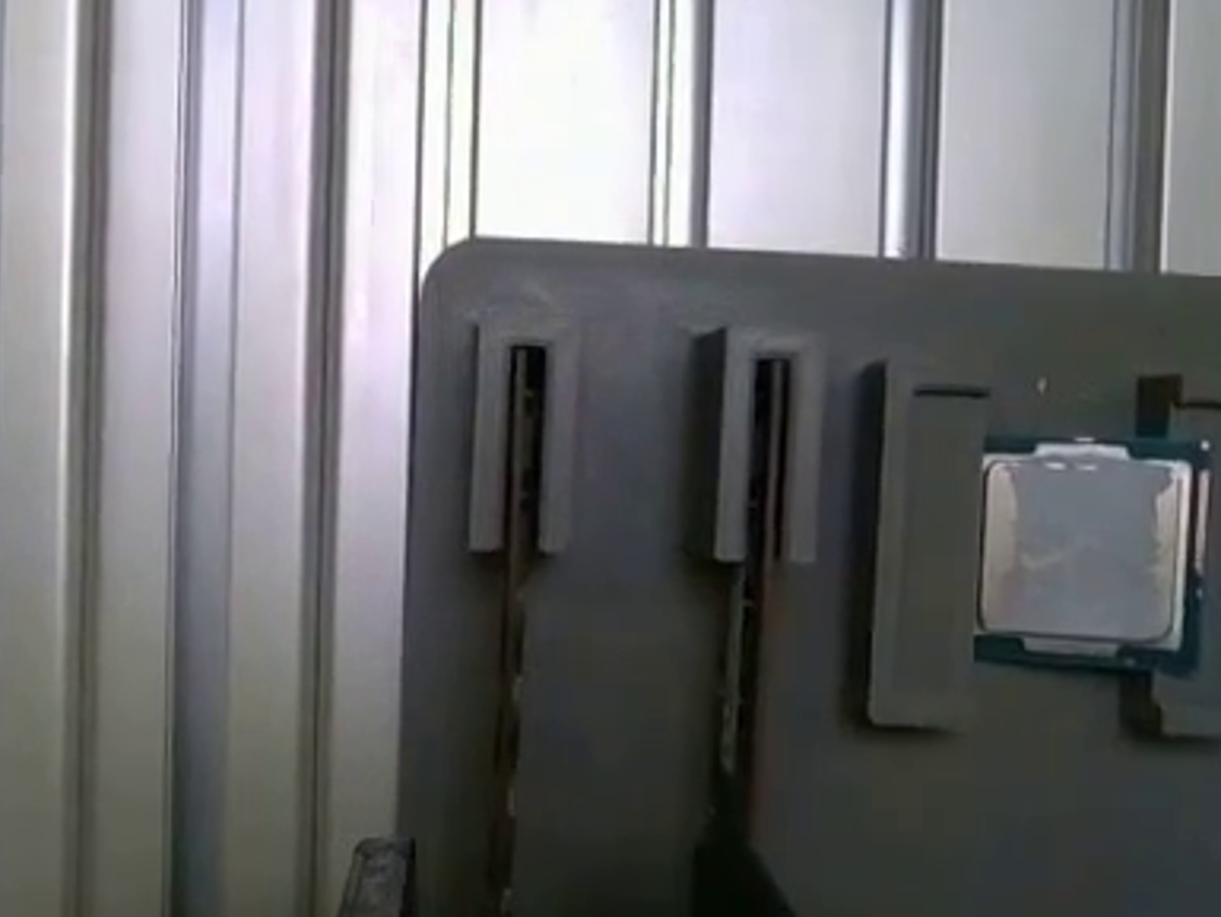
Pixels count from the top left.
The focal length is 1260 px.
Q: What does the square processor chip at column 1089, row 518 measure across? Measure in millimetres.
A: 33
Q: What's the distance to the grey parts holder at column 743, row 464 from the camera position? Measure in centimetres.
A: 18.8
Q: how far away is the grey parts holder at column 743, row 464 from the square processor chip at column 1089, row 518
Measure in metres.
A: 0.059
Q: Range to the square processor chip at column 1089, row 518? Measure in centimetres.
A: 19.8
